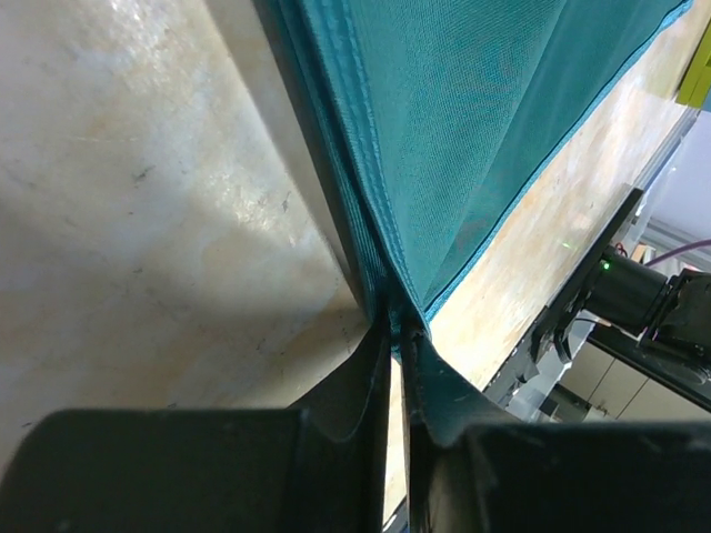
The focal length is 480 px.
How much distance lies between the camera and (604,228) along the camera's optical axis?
43.3 centimetres

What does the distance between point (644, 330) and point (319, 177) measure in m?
0.41

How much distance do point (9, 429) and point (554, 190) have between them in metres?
0.23

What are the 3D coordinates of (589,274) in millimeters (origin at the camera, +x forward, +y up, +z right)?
(421, -8, 214)

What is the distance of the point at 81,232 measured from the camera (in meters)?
0.07

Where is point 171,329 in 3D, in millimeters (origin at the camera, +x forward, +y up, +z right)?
(86, -11, -32)

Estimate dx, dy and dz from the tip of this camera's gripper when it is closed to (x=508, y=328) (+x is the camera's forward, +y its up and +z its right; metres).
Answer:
(0.169, -0.022, 0.091)

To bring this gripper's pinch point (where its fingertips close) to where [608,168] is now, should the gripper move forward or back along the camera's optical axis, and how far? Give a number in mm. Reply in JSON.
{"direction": "forward", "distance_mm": 161}

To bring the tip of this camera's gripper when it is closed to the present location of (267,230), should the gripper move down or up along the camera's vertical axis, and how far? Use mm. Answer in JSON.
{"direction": "up", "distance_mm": 26}

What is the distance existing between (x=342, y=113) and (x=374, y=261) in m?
0.04

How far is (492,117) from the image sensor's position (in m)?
0.13

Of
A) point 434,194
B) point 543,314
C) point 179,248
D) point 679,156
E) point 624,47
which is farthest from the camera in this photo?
point 679,156

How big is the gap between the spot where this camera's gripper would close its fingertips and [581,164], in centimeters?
16.5

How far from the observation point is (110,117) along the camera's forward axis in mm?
60

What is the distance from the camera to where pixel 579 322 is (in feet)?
1.66

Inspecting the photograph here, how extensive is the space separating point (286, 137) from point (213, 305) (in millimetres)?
33

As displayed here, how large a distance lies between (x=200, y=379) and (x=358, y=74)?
0.215 feet

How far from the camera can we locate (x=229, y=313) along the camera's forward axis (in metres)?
0.10

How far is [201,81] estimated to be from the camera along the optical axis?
0.219ft

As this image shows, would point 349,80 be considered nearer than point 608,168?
Yes

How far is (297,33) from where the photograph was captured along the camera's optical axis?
0.235ft

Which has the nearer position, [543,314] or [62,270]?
[62,270]

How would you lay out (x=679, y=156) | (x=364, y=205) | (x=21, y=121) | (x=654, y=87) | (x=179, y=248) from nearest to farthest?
(x=21, y=121), (x=179, y=248), (x=364, y=205), (x=654, y=87), (x=679, y=156)

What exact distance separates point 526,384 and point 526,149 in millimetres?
345

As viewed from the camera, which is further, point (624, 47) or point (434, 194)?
point (624, 47)

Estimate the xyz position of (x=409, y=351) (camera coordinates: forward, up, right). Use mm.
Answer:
(113, -20, 13)

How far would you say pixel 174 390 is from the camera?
0.310 ft
